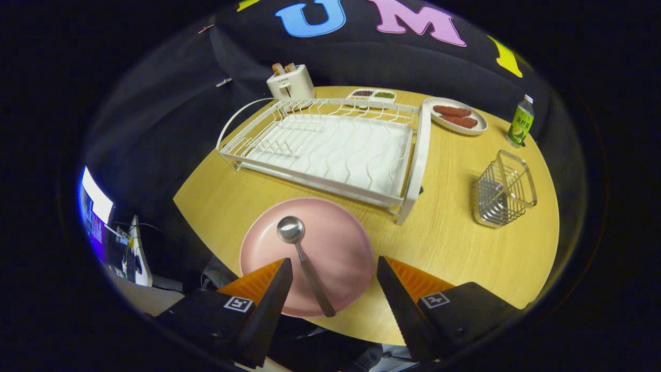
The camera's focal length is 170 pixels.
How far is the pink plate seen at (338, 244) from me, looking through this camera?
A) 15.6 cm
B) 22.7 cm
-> B
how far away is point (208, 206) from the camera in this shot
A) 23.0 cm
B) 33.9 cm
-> B
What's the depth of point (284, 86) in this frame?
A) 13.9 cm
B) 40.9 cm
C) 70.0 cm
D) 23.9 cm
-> B
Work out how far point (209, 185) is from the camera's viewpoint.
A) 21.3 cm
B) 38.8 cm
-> B
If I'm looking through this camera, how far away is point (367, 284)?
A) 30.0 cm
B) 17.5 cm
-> B
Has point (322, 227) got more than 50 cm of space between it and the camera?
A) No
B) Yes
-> A
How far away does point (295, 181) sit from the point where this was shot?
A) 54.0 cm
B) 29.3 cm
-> B
